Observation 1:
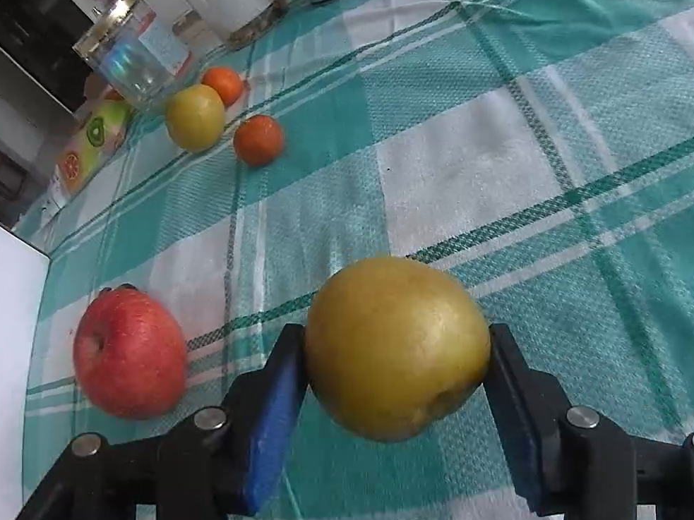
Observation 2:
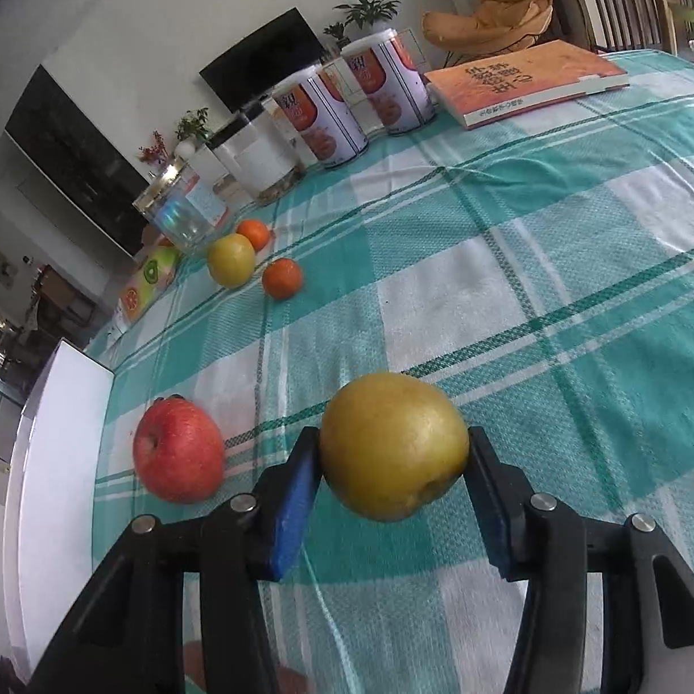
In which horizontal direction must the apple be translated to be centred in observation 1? Right
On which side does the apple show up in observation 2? Left
